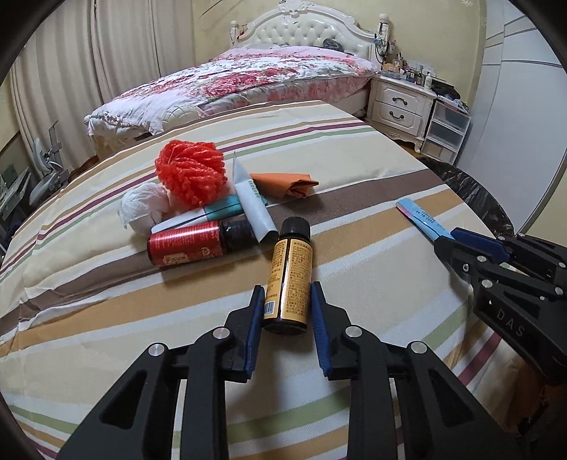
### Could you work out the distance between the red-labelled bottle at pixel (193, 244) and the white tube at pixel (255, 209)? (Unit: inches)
2

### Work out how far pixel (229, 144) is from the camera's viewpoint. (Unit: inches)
10

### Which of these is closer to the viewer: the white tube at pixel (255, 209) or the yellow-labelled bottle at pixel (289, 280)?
yellow-labelled bottle

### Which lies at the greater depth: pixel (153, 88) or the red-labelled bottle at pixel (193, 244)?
pixel (153, 88)

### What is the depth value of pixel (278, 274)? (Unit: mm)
114

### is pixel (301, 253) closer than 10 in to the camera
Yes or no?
yes

